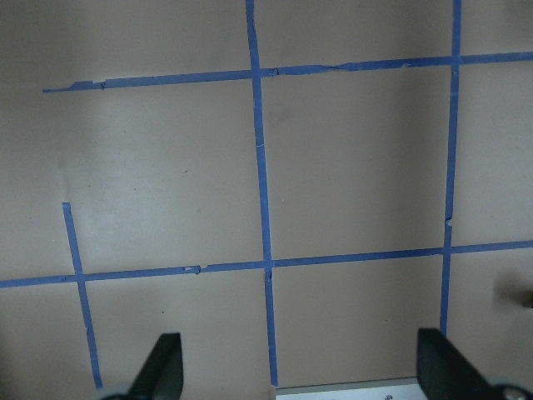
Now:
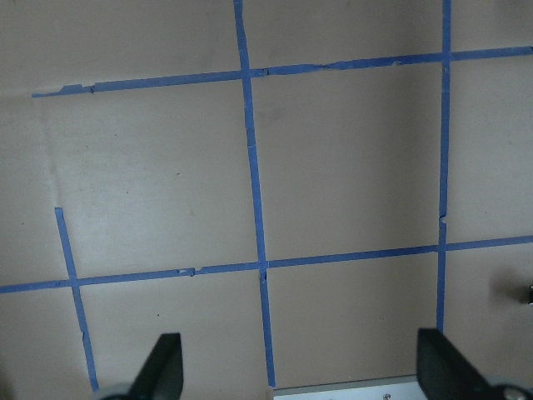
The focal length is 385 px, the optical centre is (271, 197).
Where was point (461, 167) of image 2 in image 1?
[468, 171]
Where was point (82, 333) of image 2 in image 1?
[86, 329]
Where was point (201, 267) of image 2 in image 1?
[206, 265]
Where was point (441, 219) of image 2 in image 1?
[447, 222]
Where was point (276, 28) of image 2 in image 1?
[287, 29]
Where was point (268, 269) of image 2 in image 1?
[273, 268]
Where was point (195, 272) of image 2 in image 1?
[200, 269]
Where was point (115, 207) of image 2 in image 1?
[122, 204]
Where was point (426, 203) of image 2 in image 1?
[432, 206]
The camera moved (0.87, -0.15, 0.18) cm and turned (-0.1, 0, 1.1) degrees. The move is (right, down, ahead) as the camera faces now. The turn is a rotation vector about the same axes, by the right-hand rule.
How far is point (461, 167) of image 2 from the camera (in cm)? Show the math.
In image 1: (468, 171)
Lens distortion: small
With the camera's turn undone = (468, 171) rotated by (0.1, 0, -1.1) degrees = (467, 167)
Disparity in x = 467 - 461 = 6 px, too small to triangulate
Depth by eye ~ 48.5 cm
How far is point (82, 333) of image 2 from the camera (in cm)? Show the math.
In image 1: (86, 329)
Lens distortion: small
With the camera's turn undone = (86, 329) rotated by (0.1, 0, -1.1) degrees = (89, 332)
Disparity in x = 89 - 82 = 7 px, too small to triangulate
Depth by eye ~ 51.8 cm
